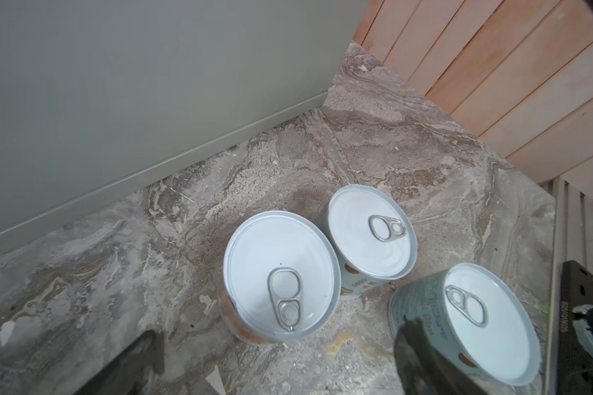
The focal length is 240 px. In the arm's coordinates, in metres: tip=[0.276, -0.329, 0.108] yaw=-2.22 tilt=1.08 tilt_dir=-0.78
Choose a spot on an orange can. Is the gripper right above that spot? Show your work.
Orange can: at (282, 275)
Going straight down, the gripper lands at: (241, 358)
Gap right in the image ≈ 0.013 m
Gap up in the image ≈ 0.037 m
Image right, in the arm's axes = (cos(yaw), sin(yaw)) = (cos(-2.22), sin(-2.22)) = (-0.605, -0.797)
Image up, in the arm's axes = (-sin(yaw), cos(yaw)) = (0.797, -0.605)
Move = gap right * image right + gap up * image up = 0.013 * (-0.605, -0.797) + 0.037 * (0.797, -0.605) = (0.022, -0.033) m
New position = tip + move = (0.276, -0.329) + (0.022, -0.033) = (0.298, -0.362) m
Distance to move = sqrt(0.022^2 + (-0.033)^2) = 0.040 m
Lined up (within 0.02 m)? 0.040 >= 0.02, so no
